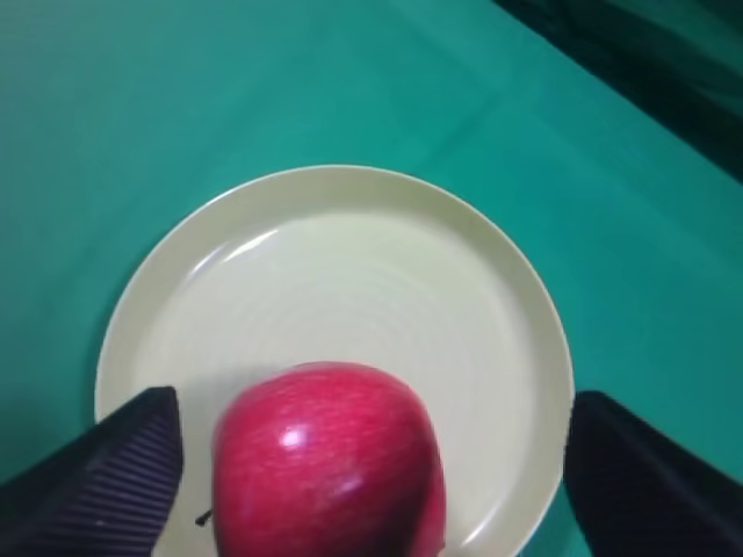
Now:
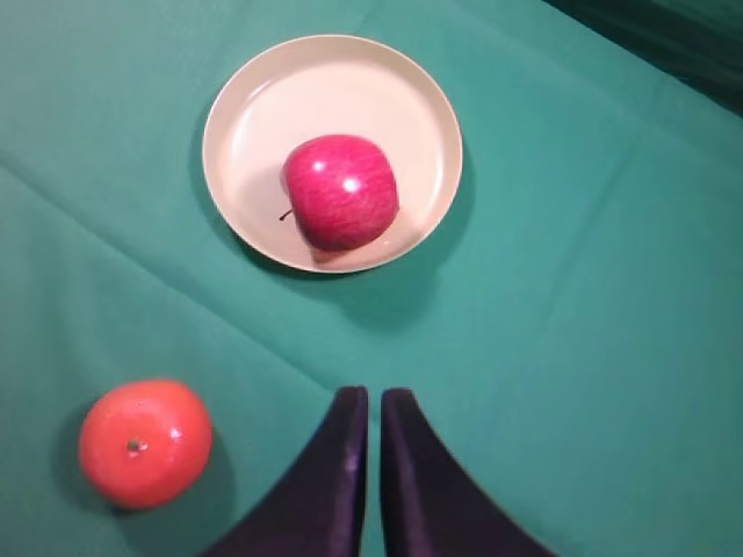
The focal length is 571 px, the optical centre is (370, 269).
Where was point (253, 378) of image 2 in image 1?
out of view
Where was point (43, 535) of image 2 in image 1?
out of view
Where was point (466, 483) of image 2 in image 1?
on the gripper
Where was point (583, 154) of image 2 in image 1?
out of view
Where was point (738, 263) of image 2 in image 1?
out of view
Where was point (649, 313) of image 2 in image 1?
out of view
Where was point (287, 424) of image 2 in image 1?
out of view
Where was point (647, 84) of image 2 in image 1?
out of view
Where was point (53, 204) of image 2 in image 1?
out of view
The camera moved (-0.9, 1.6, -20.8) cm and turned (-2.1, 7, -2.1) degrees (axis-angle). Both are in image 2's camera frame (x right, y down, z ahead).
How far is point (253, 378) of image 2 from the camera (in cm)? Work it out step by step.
In image 1: out of view, so can't triangulate
Depth by eye ≈ 34.7 cm
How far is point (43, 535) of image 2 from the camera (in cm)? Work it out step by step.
In image 1: out of view, so can't triangulate
Depth by eye ≈ 31.3 cm
